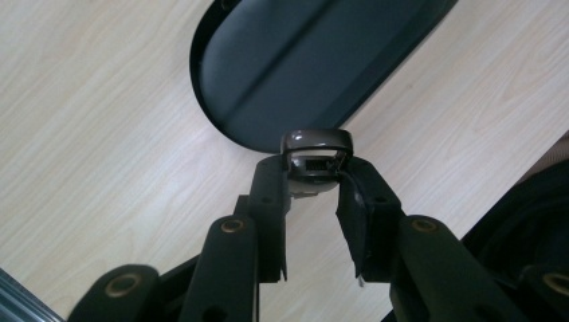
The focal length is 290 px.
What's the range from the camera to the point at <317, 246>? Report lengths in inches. 11.6 in
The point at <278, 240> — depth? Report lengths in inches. 3.0 in
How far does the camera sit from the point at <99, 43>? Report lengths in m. 0.268 m
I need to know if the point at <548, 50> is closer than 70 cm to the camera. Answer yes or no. yes
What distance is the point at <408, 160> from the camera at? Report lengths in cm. 29.2 cm
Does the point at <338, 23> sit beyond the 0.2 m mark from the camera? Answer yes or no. yes
